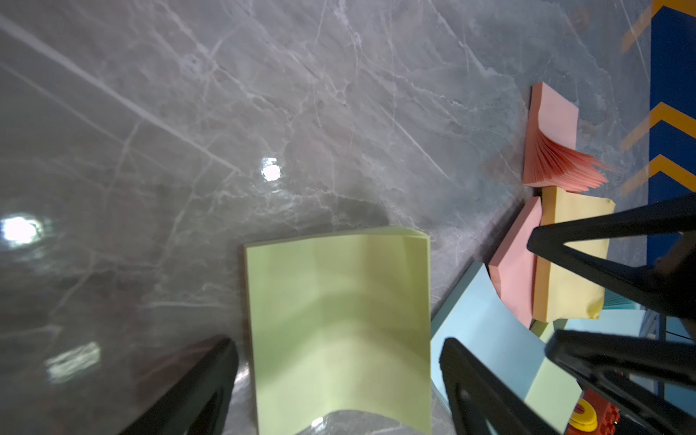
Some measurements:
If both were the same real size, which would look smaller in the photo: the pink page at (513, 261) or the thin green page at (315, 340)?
the pink page
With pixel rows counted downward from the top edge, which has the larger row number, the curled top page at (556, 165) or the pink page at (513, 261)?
the pink page
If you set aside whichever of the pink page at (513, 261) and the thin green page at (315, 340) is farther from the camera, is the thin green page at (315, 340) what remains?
yes
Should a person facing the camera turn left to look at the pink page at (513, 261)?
yes
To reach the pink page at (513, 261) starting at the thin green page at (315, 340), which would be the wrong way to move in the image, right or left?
left
